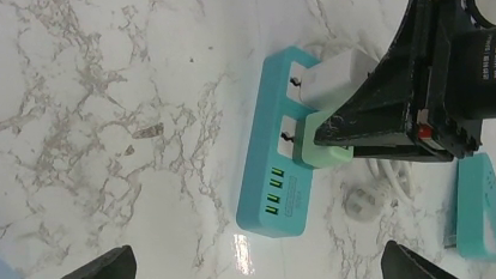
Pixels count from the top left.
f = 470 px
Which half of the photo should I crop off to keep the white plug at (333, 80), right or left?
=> Left.
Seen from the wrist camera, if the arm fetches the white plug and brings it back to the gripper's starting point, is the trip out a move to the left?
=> No.
